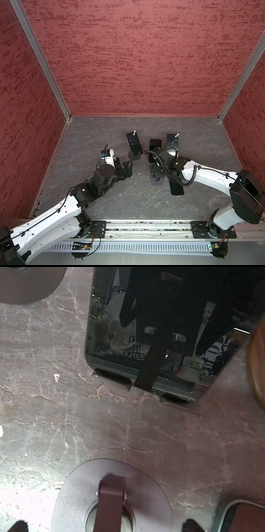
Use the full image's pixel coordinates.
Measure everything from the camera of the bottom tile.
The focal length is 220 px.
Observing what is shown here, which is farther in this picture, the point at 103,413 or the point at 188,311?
the point at 103,413

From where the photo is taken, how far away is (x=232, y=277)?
8.8 centimetres

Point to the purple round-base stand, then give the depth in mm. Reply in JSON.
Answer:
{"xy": [74, 490], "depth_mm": 153}

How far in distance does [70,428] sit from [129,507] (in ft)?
0.22

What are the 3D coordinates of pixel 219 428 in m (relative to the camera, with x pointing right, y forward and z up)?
(0.057, 0.160, -0.019)

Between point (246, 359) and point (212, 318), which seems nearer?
point (212, 318)

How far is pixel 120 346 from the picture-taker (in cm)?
11.7

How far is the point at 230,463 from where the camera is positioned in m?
0.16

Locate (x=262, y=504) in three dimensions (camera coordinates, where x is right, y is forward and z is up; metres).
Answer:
(0.085, 0.157, -0.066)

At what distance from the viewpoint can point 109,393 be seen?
158 mm

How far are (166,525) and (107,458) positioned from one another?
0.06 meters

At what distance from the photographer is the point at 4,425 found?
0.506 ft

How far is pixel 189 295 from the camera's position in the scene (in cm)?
9.5

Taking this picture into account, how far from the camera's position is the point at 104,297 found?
10.1cm

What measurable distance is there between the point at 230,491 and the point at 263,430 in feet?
0.15

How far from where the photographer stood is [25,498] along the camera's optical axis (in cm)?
15.2

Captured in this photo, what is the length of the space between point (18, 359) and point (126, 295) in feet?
0.34
